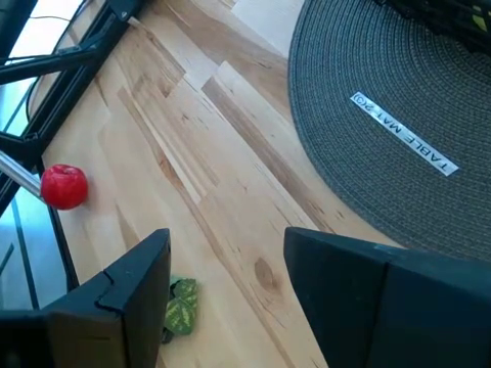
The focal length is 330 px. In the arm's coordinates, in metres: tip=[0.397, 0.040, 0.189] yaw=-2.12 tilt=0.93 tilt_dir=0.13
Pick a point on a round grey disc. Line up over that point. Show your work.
Round grey disc: pixel (366, 51)
Going straight down, the gripper lands at: (377, 270)
Error right in the picture ≈ 0.020 m (measured in the arm's xy plane; from this camera angle, the point appears left of the landing spot)
Error up in the picture ≈ 0.184 m
Picture right, in the arm's axes = (cos(yaw), sin(yaw)) = (cos(-2.12), sin(-2.12)) = (-0.522, -0.853)
Picture up, in the arm's axes = (-sin(yaw), cos(yaw)) = (0.853, -0.522)
Move = error right * picture right + error up * picture up = 0.020 * (-0.522, -0.853) + 0.184 * (0.853, -0.522) = (0.147, -0.113) m
Goal = tip + move = (0.397, 0.040) + (0.147, -0.113) = (0.544, -0.073) m
Distance to move = sqrt(0.147^2 + (-0.113)^2) = 0.185 m
Lined up before the move (within 0.02 m)? 0.185 >= 0.02, so no
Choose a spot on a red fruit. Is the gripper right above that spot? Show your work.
Red fruit: pixel (63, 183)
Going straight down, the gripper lands at: (377, 270)
Error right in the picture ≈ -0.365 m
Error up in the picture ≈ 0.127 m
Picture right, in the arm's axes = (cos(yaw), sin(yaw)) = (cos(-2.12), sin(-2.12)) = (-0.522, -0.853)
Picture up, in the arm's axes = (-sin(yaw), cos(yaw)) = (0.853, -0.522)
Move = error right * picture right + error up * picture up = -0.365 * (-0.522, -0.853) + 0.127 * (0.853, -0.522) = (0.299, 0.245) m
Goal = tip + move = (0.397, 0.040) + (0.299, 0.245) = (0.696, 0.285) m
Distance to move = sqrt(0.299^2 + 0.245^2) = 0.387 m
Lined up (within 0.02 m)? 0.387 >= 0.02, so no
